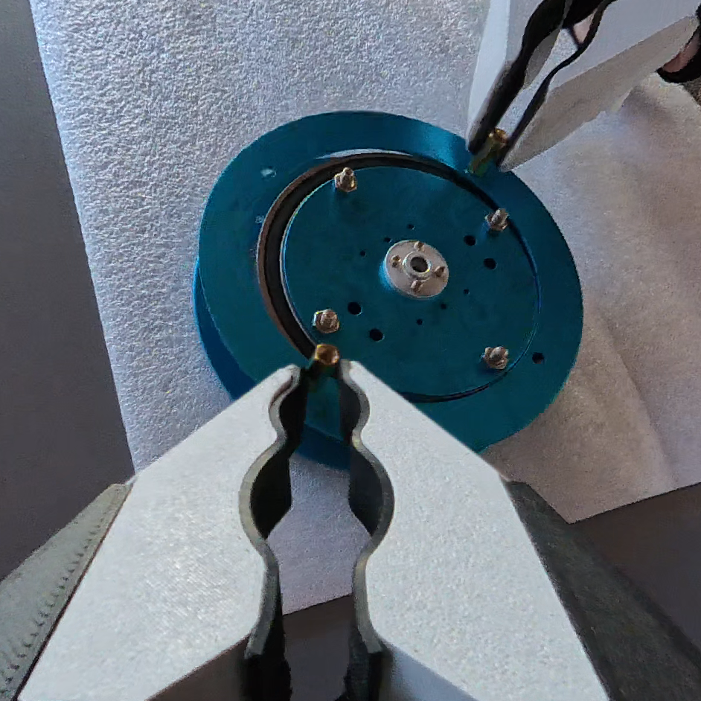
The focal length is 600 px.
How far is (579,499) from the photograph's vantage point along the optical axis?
7.64 inches

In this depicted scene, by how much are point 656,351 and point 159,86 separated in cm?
20.7

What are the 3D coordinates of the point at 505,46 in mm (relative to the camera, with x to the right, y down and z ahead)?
(46, -89, 196)

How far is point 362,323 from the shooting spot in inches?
6.85

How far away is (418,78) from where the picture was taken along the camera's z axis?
0.867 feet

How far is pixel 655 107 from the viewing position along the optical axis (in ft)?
0.958

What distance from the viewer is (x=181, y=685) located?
2.41 inches

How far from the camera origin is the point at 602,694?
2.43 inches

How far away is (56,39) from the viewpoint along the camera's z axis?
229 mm

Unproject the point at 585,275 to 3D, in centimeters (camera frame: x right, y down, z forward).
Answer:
(8.9, -2.6, 23.8)

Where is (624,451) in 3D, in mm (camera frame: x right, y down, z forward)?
(93, 36, 206)

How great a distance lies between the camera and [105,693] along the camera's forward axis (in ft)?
0.198

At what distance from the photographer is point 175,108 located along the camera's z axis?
0.746ft
